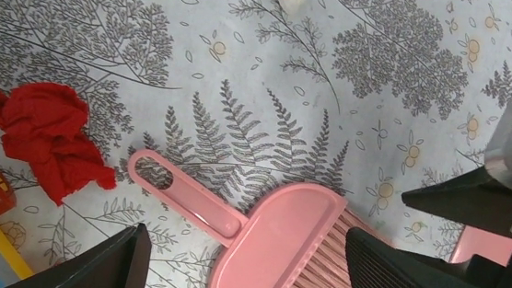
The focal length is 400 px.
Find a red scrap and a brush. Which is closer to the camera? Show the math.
Red scrap: pixel (40, 115), depth ≈ 18.9 cm
Brush: pixel (279, 287), depth ≈ 26.4 cm
Compare the depths: 18.9 < 26.4
Closer: red scrap
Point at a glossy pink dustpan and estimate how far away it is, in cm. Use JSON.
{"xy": [272, 239], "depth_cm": 26.1}
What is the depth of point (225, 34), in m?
0.24
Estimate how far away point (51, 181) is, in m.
0.20
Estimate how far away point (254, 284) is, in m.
0.26
